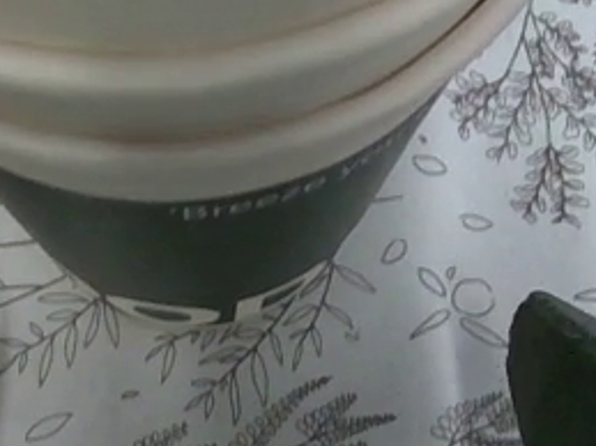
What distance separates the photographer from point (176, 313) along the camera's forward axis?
0.632 ft

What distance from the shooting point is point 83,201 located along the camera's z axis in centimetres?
10.8

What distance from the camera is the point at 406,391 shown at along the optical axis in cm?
19.1

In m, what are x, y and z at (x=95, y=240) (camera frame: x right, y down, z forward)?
(-0.027, 0.002, 0.130)

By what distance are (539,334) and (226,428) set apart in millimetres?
70

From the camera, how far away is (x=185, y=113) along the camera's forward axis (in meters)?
0.086

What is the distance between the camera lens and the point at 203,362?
0.191 metres

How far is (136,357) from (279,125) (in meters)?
0.107

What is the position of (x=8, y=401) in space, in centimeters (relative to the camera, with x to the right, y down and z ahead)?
(-5.5, 3.4, 18.6)

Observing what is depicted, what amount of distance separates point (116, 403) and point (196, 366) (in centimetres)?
1.7

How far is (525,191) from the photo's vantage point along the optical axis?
0.683ft

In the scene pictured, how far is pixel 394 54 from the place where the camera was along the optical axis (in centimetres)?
8.7

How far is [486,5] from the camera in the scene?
9.5 centimetres

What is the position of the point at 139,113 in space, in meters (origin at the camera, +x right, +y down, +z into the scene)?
(-0.014, -0.009, 0.084)

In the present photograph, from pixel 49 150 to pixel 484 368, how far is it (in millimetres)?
123

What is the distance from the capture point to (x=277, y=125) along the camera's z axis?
93 millimetres
